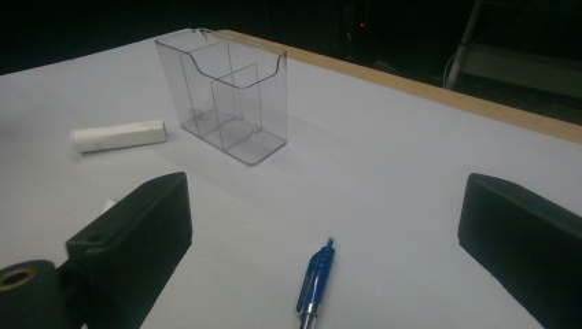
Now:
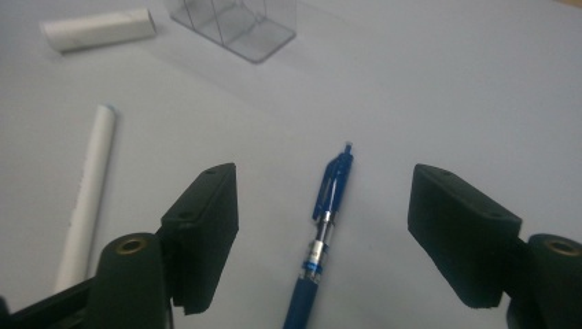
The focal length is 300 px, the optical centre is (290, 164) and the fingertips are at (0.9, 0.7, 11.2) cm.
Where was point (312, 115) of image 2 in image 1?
[298, 211]
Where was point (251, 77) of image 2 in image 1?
[245, 177]
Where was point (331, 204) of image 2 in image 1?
[314, 296]
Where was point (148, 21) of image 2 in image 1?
[162, 129]
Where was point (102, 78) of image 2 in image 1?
[112, 175]
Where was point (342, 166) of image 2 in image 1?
[324, 259]
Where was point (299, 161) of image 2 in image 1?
[285, 253]
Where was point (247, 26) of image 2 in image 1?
[245, 135]
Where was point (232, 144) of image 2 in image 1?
[222, 236]
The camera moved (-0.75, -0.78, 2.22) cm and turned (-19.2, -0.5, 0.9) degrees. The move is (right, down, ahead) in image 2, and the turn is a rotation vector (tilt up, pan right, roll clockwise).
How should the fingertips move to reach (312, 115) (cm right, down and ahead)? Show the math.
In image 1: (298, 211)
Lens distortion: small
With the camera's turn undone = (298, 211) rotated by (19.2, 0.5, -0.9) degrees = (301, 109)
Shift in x = 301 - 312 = -11 px
Pixels from centre = 301 - 290 = 11 px
Depth = (focal length × move right - pixels from centre × move ahead) / shift = (300 × (-0.75) - 11 × 2.22) / (-11) = (-225 - 24.42) / (-11) = -249.42 / (-11) = 22.7 cm
Right of the camera = (x - centre x) × depth / focal length = (312 - 290) × 22.7 / 300 = 1.7 cm
Down from the camera = (y - centre y) × depth / focal length = (115 - 164) × 22.7 / 300 = -3.7 cm
From the fingertips = (right, down, depth) - fingertips = (1.7, -3.7, 22.7) - (0.9, 0.7, 11.2) = (0.8, -4.4, 11.5) cm
Between the fingers? no
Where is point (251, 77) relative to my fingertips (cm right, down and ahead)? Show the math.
In image 1: (245, 177)
Lens distortion: small
With the camera's turn undone = (245, 177) rotated by (19.2, 0.5, -0.9) degrees = (245, 75)
Shift in x = 245 - 251 = -6 px, too small to triangulate
Depth ≈ 25.6 cm
Right of the camera = (x - centre x) × depth / focal length = (251 - 290) × 25.6 / 300 = -3.3 cm
Down from the camera = (y - centre y) × depth / focal length = (77 - 164) × 25.6 / 300 = -7.4 cm
From the fingertips = (right, down, depth) - fingertips = (-3.3, -7.4, 25.6) - (0.9, 0.7, 11.2) = (-4.2, -8.1, 14.4) cm
Between the fingers? no
